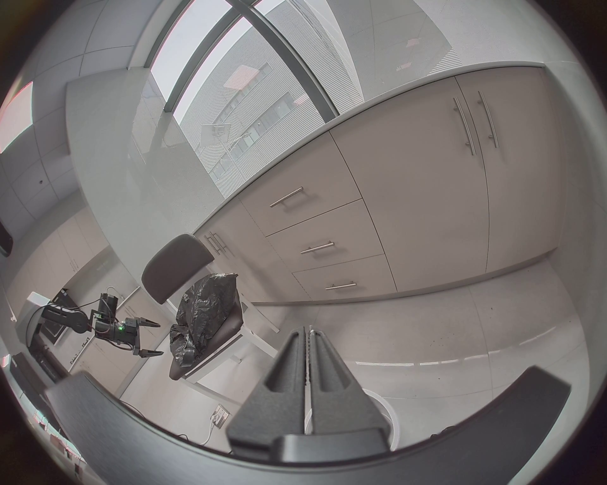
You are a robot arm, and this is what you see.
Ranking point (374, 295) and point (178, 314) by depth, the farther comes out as point (374, 295).
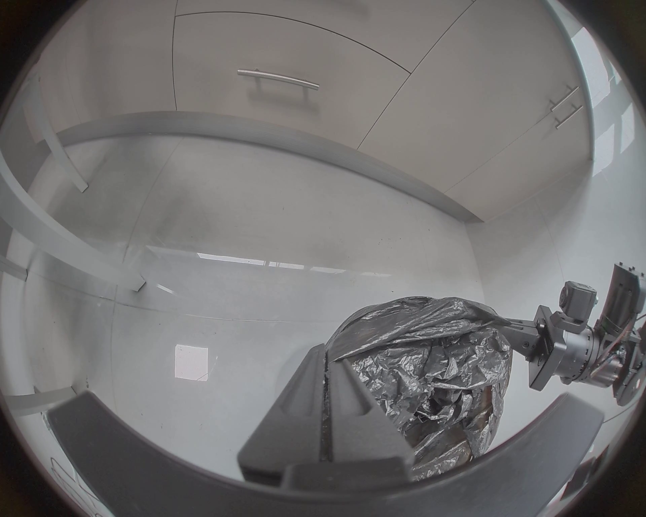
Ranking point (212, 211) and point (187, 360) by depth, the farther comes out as point (212, 211).
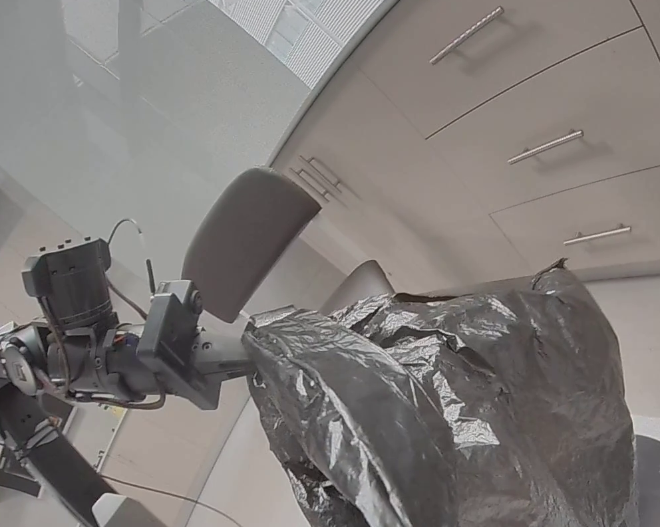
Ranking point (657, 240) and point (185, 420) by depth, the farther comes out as point (185, 420).
